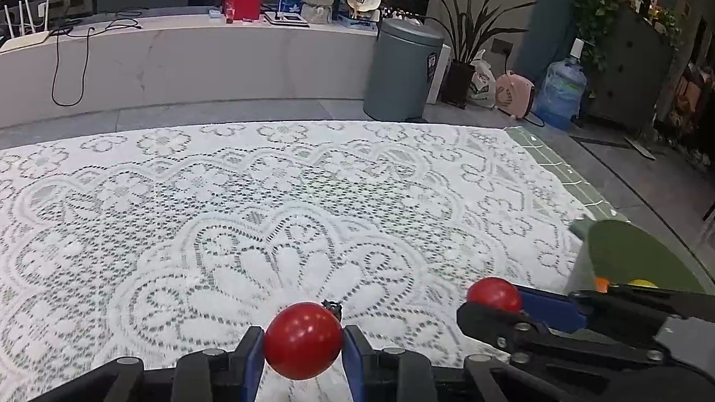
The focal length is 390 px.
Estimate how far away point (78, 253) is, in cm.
27.4
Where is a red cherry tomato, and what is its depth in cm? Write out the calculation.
Location: (304, 348)
Edges: (303, 302), (303, 380)
Size in the image = 380 - 302 = 78 px
Real size ≈ 3.1 cm
Depth = focal length * real size / size in the image = 390 * 3.1 / 78 = 15.5 cm
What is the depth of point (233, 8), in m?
1.31
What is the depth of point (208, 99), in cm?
142.6
